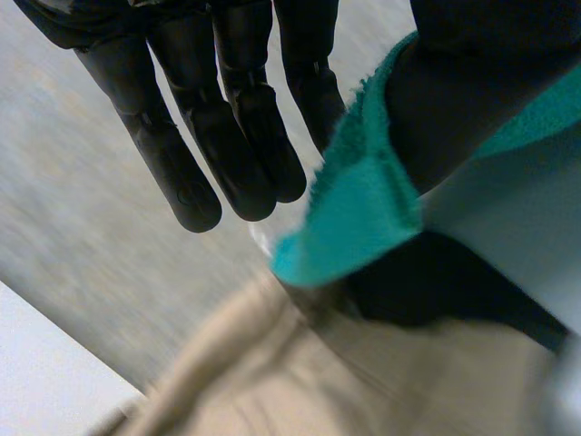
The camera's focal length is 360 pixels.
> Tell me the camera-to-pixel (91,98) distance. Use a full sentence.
Pixel (91,98) sits 54.2 centimetres from the camera.
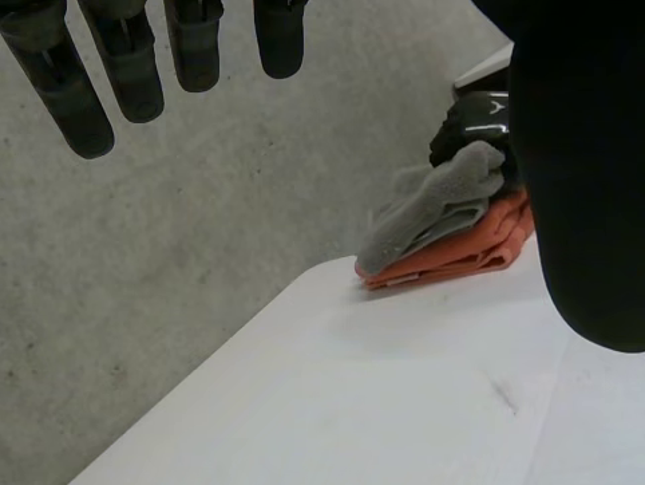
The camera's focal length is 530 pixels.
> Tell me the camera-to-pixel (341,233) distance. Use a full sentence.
Pixel (341,233) sits 114.2 centimetres from the camera.
